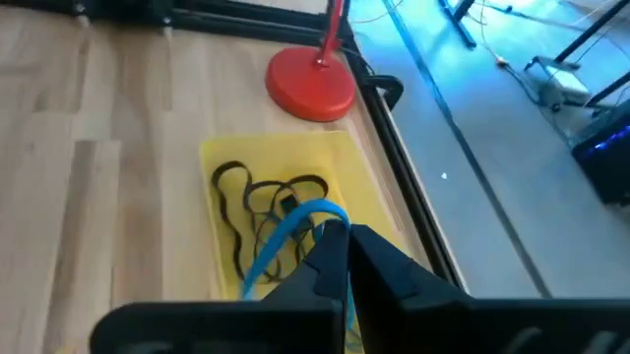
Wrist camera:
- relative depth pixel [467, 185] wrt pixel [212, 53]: 146 centimetres.
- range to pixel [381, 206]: 43 centimetres.
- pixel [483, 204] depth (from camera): 191 centimetres.
